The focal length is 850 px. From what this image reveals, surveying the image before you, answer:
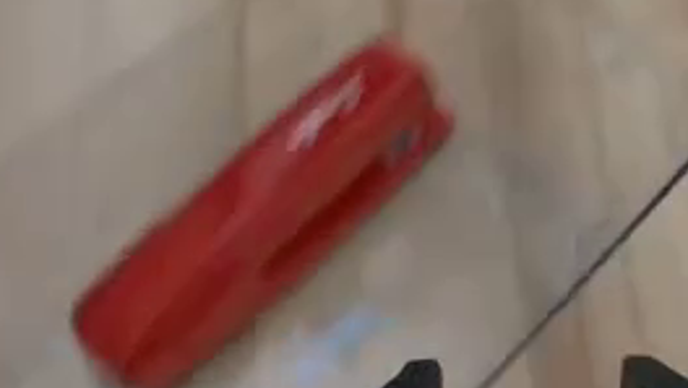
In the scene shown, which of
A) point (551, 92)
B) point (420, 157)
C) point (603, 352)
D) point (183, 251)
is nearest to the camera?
point (183, 251)

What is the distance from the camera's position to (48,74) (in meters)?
0.418

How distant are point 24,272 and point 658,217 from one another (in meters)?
0.276

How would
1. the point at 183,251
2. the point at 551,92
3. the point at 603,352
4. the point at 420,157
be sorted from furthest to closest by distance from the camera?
the point at 551,92
the point at 420,157
the point at 603,352
the point at 183,251

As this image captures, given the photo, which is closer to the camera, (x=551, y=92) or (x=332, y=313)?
(x=332, y=313)

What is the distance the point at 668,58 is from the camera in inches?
16.15

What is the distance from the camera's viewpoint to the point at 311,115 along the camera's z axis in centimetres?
32.3

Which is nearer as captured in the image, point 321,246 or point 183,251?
point 183,251

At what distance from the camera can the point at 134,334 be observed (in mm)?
305

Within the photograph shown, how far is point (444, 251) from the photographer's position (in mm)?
367

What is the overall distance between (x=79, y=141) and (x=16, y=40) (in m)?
0.066

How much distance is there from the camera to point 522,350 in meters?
0.345

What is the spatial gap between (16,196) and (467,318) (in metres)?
0.203

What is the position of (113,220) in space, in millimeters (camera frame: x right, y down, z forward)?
(-98, 12, 381)

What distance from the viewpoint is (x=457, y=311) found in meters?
0.354

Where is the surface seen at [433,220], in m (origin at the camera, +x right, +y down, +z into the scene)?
(0.041, 0.012, 0.375)

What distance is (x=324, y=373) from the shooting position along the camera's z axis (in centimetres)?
34.5

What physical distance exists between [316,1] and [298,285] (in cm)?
15.2

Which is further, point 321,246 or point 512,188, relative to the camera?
point 512,188

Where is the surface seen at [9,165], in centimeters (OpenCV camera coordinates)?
(-14.5, -1.2, 39.6)

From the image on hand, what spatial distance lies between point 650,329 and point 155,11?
278 millimetres

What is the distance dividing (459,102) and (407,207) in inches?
2.41

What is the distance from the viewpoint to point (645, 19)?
42.2 centimetres
